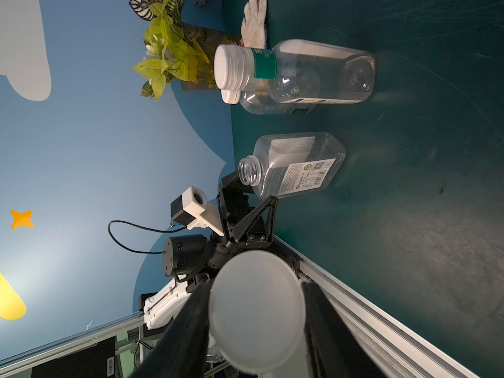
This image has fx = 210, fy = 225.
| the slim labelled bottle at (292, 166)_width | 3.7 inches. |
| distance from camera to the white cap at (257, 310) | 3.2 inches. |
| the slim labelled bottle at (292, 166) depth | 11.8 inches. |
| est. length of the slim labelled bottle at (292, 166) | 6.5 inches. |
| point-to-point distance the slim labelled bottle at (292, 166)–the white cap at (257, 310) | 9.2 inches. |
